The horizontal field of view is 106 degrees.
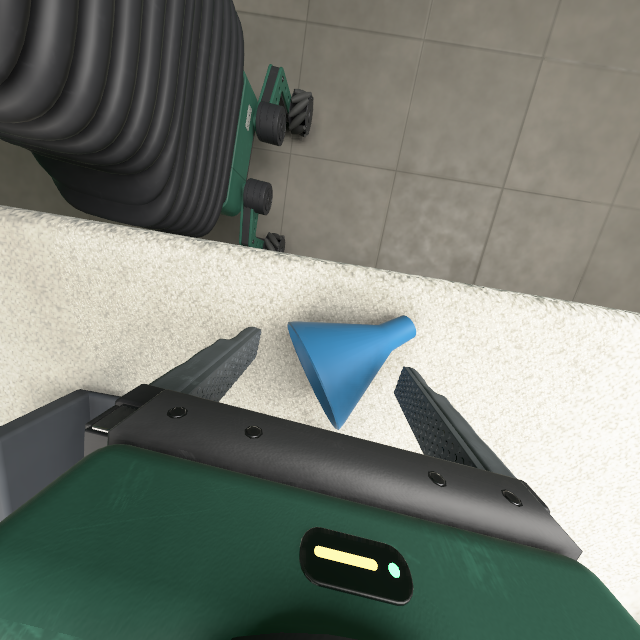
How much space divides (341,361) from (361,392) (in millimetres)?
35

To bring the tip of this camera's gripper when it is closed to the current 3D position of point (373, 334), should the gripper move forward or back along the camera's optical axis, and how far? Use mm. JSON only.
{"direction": "forward", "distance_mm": 20}

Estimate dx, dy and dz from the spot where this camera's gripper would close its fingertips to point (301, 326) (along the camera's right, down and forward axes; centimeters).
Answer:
(-2.1, -2.7, 0.3)

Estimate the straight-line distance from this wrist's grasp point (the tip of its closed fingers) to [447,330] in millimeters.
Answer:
137

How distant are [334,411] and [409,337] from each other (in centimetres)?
10.3

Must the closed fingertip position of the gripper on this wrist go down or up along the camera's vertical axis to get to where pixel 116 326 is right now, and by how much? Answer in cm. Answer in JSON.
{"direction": "up", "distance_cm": 2.5}

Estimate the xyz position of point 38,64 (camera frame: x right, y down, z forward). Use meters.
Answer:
(-0.259, -0.235, 0.219)

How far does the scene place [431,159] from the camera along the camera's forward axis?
0.873m

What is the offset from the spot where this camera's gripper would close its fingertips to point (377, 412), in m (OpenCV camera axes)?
(0.057, 0.071, 0.082)

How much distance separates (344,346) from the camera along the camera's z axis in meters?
0.181

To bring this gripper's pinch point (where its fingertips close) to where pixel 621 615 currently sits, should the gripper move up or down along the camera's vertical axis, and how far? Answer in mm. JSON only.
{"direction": "down", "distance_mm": 21}

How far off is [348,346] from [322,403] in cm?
8.5

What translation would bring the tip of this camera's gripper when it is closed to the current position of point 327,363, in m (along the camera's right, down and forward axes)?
(-0.001, -0.002, -0.017)

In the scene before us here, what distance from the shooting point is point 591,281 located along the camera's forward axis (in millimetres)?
934

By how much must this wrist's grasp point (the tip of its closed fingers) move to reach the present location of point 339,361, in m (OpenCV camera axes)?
(0.007, -0.002, -0.011)

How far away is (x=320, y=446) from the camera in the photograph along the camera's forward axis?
6.4cm

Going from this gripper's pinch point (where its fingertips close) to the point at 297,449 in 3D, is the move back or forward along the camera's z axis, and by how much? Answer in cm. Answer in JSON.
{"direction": "back", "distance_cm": 12.2}

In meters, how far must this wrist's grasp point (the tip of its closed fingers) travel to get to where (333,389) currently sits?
0.025

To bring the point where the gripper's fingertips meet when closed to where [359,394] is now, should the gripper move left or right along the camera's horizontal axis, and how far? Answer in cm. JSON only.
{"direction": "right", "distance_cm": 2.4}

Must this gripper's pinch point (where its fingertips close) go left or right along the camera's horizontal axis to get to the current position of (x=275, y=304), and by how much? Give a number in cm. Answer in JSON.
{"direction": "left", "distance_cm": 5.3}
